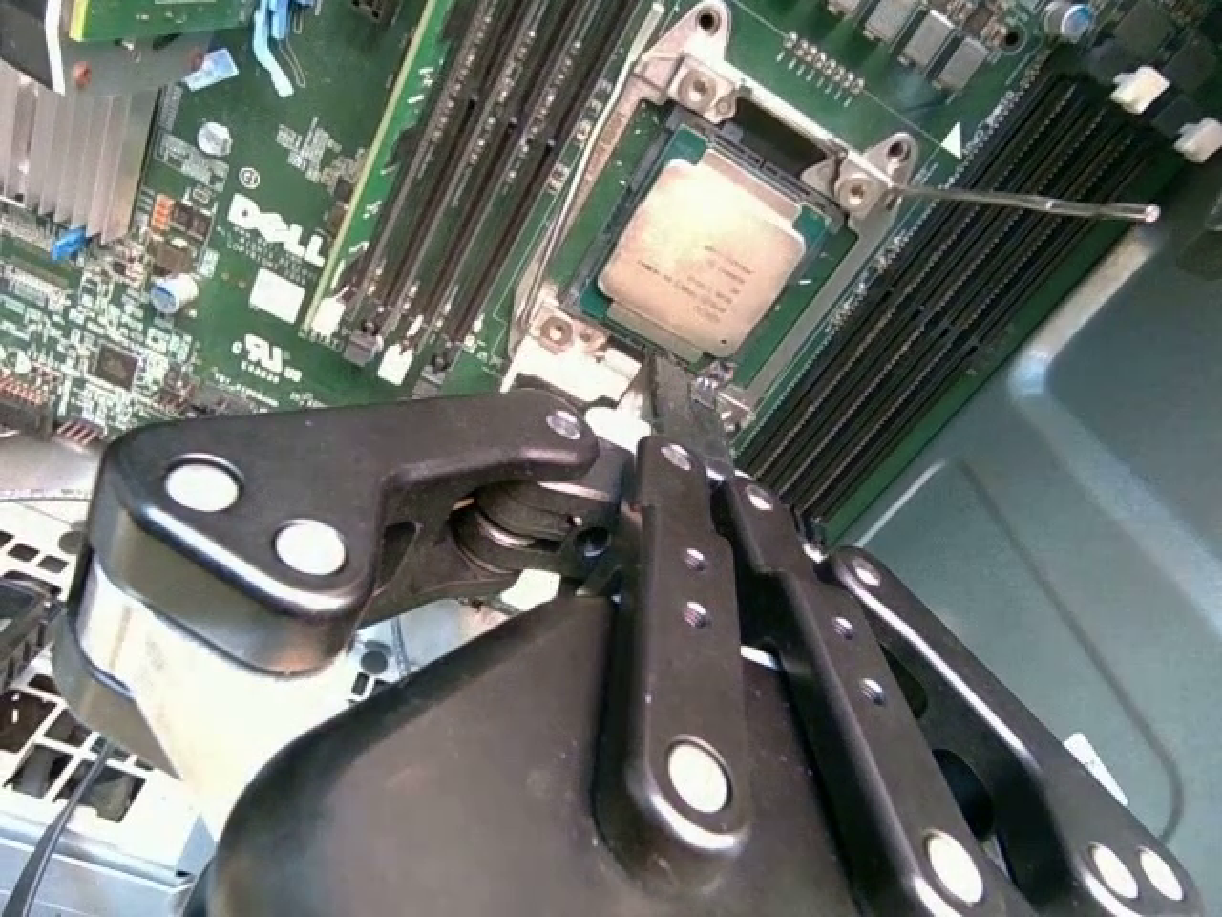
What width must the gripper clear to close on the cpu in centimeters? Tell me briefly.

A grasp on the cpu requires a jaw opening of about 4.3 cm.

